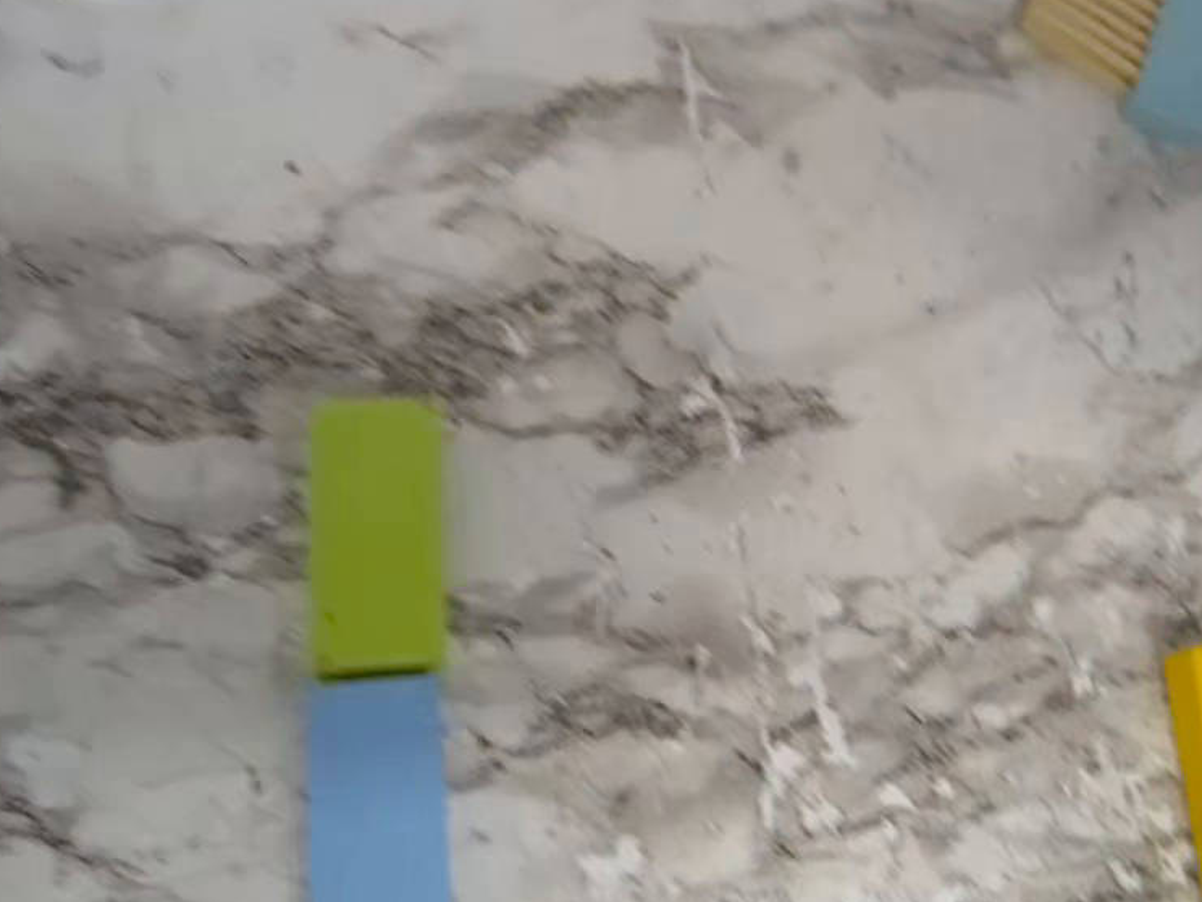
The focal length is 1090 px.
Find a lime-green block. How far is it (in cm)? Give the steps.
Location: (377, 479)
Endpoints: (373, 399), (378, 674)
Size in pixels = sqrt((378 - 373)^2 + (674 - 399)^2) = 275 px
True size: about 6.0 cm
Distance = focal length * true size / size in pixels = 1090 * 6.0 / 275 = 23.8 cm
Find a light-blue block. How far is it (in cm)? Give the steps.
Location: (377, 741)
Endpoints: (309, 836), (446, 831)
Size in pixels = sqrt((446 - 309)^2 + (836 - 831)^2) = 137 px
True size: about 2.9 cm
Distance = focal length * true size / size in pixels = 1090 * 2.9 / 137 = 23.1 cm
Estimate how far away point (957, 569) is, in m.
0.29
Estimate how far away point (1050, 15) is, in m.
0.34
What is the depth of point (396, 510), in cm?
25.0
